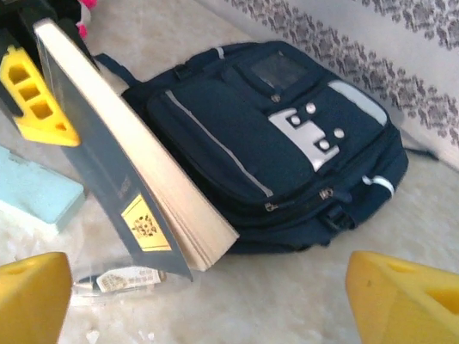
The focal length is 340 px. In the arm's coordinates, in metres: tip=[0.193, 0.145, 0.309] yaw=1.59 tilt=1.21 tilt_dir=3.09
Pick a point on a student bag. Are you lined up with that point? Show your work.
Student bag: pixel (276, 138)
Where the gripper would land if lowered straight down: below the picture
Gap right in the picture ~ 0.145 m
Gap up in the picture ~ 0.297 m
Picture right, in the arm's axes = (cos(yaw), sin(yaw)) = (cos(1.59), sin(1.59)) = (-0.019, 1.000)
Picture up, in the arm's axes = (-sin(yaw), cos(yaw)) = (-1.000, -0.019)
Move = gap right * picture right + gap up * picture up = 0.145 * (-0.019, 1.000) + 0.297 * (-1.000, -0.019) = (-0.300, 0.139) m
New position = tip + move = (0.193, 0.145) + (-0.300, 0.139) = (-0.107, 0.284) m
Length of the move = sqrt((-0.300)**2 + 0.139**2) = 0.331 m
Lined up (within 0.02 m)? 0.331 >= 0.02, so no
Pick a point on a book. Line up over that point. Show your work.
Book: pixel (138, 181)
Where the gripper would land if lowered straight down: below the picture
Gap right in the picture ~ -0.025 m
Gap up in the picture ~ 0.053 m
Picture right, in the arm's axes = (cos(yaw), sin(yaw)) = (cos(1.59), sin(1.59)) = (-0.019, 1.000)
Picture up, in the arm's axes = (-sin(yaw), cos(yaw)) = (-1.000, -0.019)
Move = gap right * picture right + gap up * picture up = -0.025 * (-0.019, 1.000) + 0.053 * (-1.000, -0.019) = (-0.053, -0.026) m
New position = tip + move = (0.193, 0.145) + (-0.053, -0.026) = (0.140, 0.119) m
Length of the move = sqrt((-0.053)**2 + (-0.026)**2) = 0.059 m
Lined up before moving (within 0.02 m)? 0.059 >= 0.02, so no
